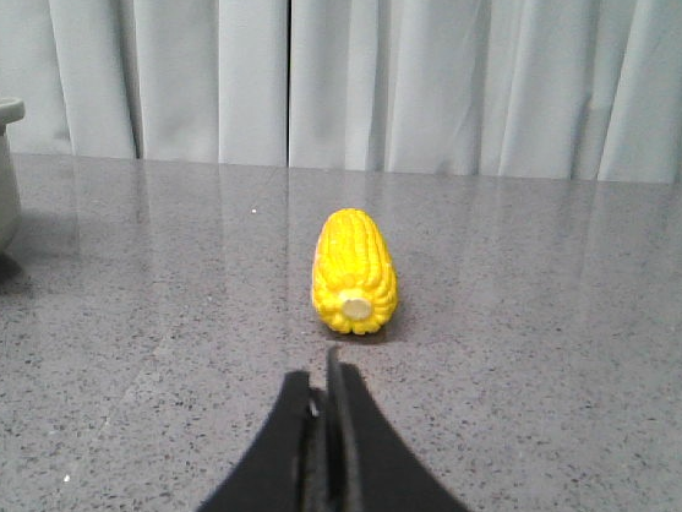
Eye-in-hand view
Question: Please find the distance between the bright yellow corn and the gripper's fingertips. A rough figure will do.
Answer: About 0.23 meters straight-line.

